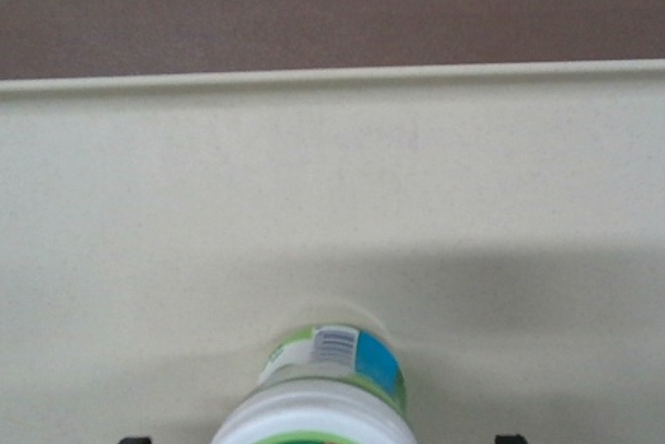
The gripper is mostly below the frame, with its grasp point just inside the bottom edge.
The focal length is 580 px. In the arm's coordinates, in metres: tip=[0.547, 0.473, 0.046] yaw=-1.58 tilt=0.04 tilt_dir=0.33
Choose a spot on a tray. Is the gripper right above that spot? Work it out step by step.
Tray: at (589, 249)
Where the gripper would land: (327, 440)
Error right in the picture ≈ 0.088 m
Error up in the picture ≈ 0.045 m
Picture right, in the arm's axes = (cos(yaw), sin(yaw)) = (cos(-1.58), sin(-1.58)) = (-0.009, -1.000)
Picture up, in the arm's axes = (-sin(yaw), cos(yaw)) = (1.000, -0.009)
Move = error right × picture right + error up × picture up = 0.088 × (-0.009, -1.000) + 0.045 × (1.000, -0.009) = (0.044, -0.088) m
Goal = tip + move = (0.547, 0.473) + (0.044, -0.088) = (0.591, 0.385) m
Length of the move = √(0.044² + (-0.088)²) = 0.098 m
Lined up (within 0.02 m)? 0.098 ≥ 0.02, so no
